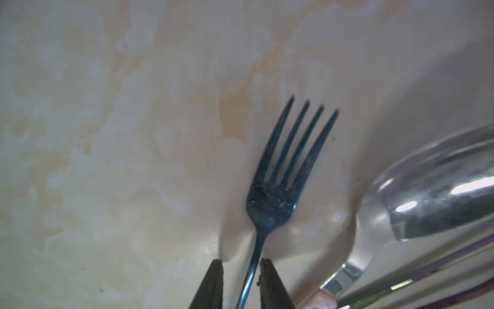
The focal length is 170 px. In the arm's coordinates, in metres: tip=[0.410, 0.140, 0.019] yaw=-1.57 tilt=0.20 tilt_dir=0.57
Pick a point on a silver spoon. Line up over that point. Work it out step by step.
Silver spoon: pixel (427, 192)
Where the gripper would land: (254, 258)
Error right in the picture ≈ 0.069 m
Error up in the picture ≈ 0.045 m
Picture right, in the arm's axes = (cos(yaw), sin(yaw)) = (cos(-1.57), sin(-1.57)) = (0.001, -1.000)
Picture up, in the arm's axes = (-sin(yaw), cos(yaw)) = (1.000, 0.001)
Move = error right × picture right + error up × picture up = 0.069 × (0.001, -1.000) + 0.045 × (1.000, 0.001) = (0.045, -0.069) m
Target = tip + move = (0.410, 0.140) + (0.045, -0.069) = (0.455, 0.071) m
Distance to move = √(0.045² + (-0.069)²) = 0.082 m
Lined up to begin with (within 0.02 m)? 0.082 ≥ 0.02, so no
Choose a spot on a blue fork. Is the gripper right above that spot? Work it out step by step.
Blue fork: pixel (272, 203)
Where the gripper would land: (254, 258)
Error right in the picture ≈ 0.008 m
Error up in the picture ≈ 0.033 m
Picture right, in the arm's axes = (cos(yaw), sin(yaw)) = (cos(-1.57), sin(-1.57)) = (0.001, -1.000)
Picture up, in the arm's axes = (-sin(yaw), cos(yaw)) = (1.000, 0.001)
Move = error right × picture right + error up × picture up = 0.008 × (0.001, -1.000) + 0.033 × (1.000, 0.001) = (0.033, -0.008) m
Target = tip + move = (0.410, 0.140) + (0.033, -0.008) = (0.443, 0.132) m
Distance to move = √(0.033² + (-0.008)²) = 0.034 m
Lined up (within 0.02 m)? 0.034 ≥ 0.02, so no
